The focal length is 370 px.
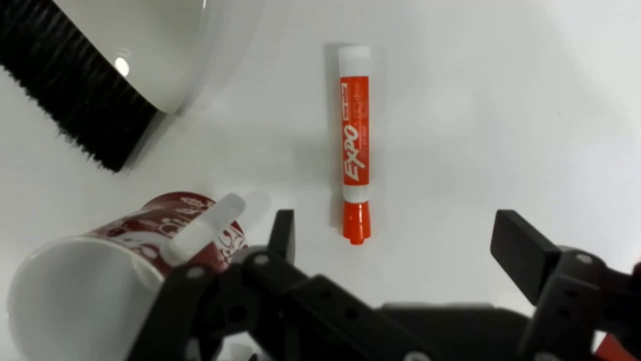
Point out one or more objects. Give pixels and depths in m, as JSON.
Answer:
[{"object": "cup", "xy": [166, 226], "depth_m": 0.193}, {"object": "marker", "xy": [357, 131], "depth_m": 0.215}]

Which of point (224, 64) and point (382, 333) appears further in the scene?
point (224, 64)

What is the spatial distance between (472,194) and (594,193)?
0.229 ft

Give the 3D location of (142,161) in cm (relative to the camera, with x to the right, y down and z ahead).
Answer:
(-12.1, -1.4, 24.6)

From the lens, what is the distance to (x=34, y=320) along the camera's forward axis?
0.178m

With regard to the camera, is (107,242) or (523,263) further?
(107,242)

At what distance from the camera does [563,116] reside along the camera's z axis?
0.696 ft

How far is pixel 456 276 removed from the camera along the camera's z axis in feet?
0.790

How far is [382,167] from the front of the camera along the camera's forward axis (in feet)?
0.754

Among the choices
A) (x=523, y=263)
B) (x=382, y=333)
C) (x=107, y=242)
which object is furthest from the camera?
(x=107, y=242)

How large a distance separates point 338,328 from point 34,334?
0.178m

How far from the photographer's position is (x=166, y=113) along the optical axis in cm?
23.7

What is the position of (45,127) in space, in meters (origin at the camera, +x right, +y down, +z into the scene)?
(-0.188, -0.037, 0.249)

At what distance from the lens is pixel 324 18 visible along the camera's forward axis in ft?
0.702

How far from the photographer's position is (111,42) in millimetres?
219

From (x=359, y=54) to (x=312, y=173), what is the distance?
0.077 metres

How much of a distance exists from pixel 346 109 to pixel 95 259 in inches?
6.73

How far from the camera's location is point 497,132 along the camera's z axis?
21.8cm
